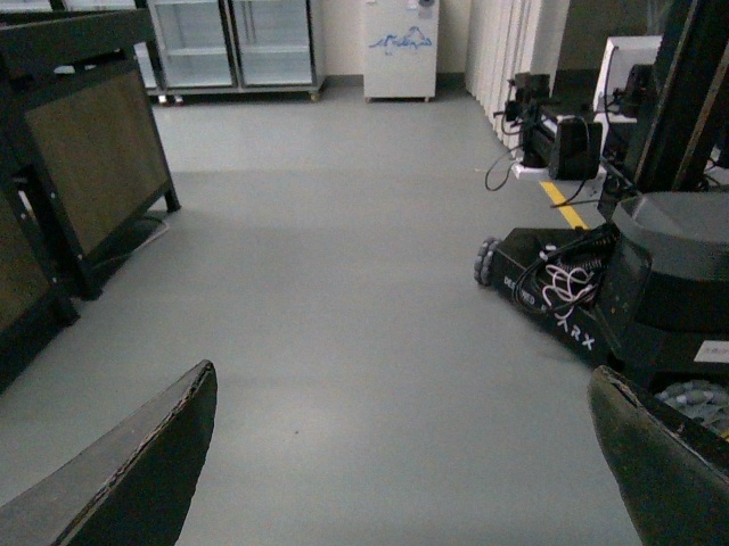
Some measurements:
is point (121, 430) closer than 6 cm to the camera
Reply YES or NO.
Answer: NO
